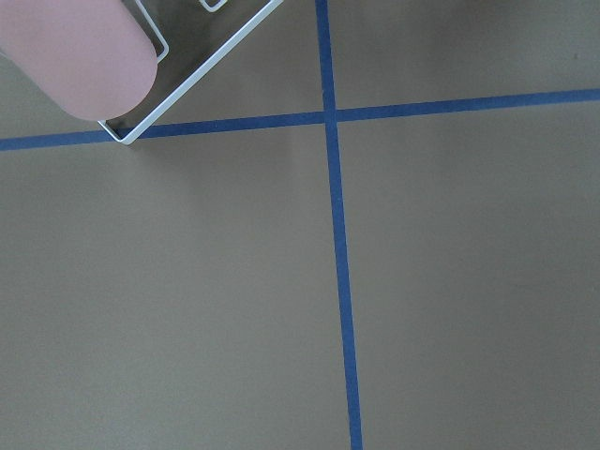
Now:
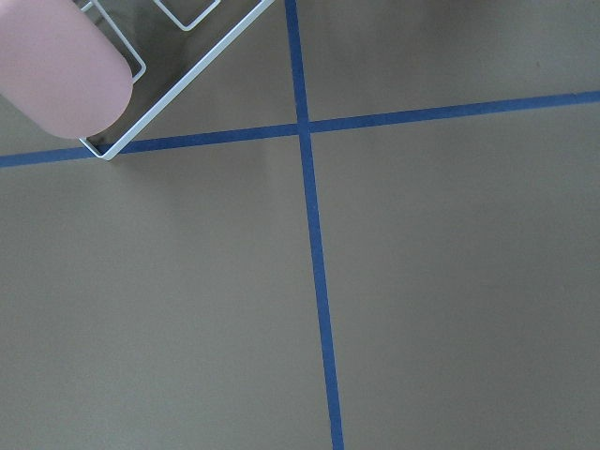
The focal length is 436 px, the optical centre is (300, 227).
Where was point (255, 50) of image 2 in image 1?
[282, 34]
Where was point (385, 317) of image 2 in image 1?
[409, 313]
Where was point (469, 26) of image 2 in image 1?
[505, 15]
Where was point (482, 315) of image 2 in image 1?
[508, 314]
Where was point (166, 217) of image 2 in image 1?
[186, 204]
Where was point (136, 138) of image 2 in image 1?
[157, 122]
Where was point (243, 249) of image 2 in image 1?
[264, 240]
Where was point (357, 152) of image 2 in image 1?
[385, 143]
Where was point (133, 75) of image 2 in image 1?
[156, 57]
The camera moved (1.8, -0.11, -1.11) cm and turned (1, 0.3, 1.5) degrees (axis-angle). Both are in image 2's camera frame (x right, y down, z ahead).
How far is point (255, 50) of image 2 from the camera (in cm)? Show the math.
Match in image 1: (282, 34)
Lens distortion: small
Without the rotation = (282, 34) rotated by (-1, -0.3, -1.5) degrees = (275, 44)
Parallax in x = 275 - 255 = 20 px
Pixels from centre = 275 - 300 = -25 px
Depth = (focal length * move right - pixels from centre * move ahead) / parallax = (436 * 1.8 - (-25) * (-1.11)) / 20 = (784.8 - 27.75) / 20 = 757.05 / 20 = 37.9 cm
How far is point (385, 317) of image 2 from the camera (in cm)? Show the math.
Match in image 1: (409, 313)
Lens distortion: small
Without the rotation = (409, 313) rotated by (-1, -0.3, -1.5) degrees = (409, 318)
Parallax in x = 409 - 385 = 24 px
Pixels from centre = 409 - 300 = 109 px
Depth = (focal length * move right - pixels from centre * move ahead) / parallax = (436 * 1.8 - 109 * (-1.11)) / 24 = (784.8 - (-120.99)) / 24 = 905.79 / 24 = 37.7 cm
